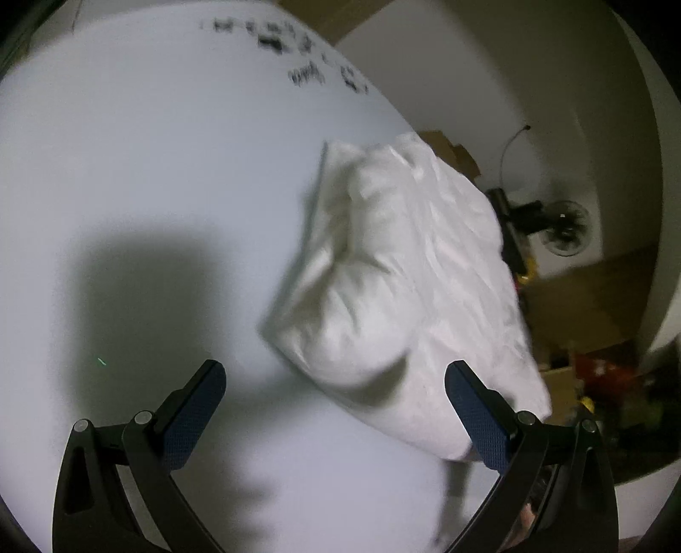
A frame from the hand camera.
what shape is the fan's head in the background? it's round.
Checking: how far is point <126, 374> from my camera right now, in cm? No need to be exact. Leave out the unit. 8
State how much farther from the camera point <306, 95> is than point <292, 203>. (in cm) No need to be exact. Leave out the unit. 6
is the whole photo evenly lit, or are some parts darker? it's uneven, with soft shadows on the table and a dark area at the lower right.
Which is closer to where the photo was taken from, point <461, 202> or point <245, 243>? point <245, 243>
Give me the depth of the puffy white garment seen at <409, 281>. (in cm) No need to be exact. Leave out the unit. 18
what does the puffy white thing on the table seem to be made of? soft fabric
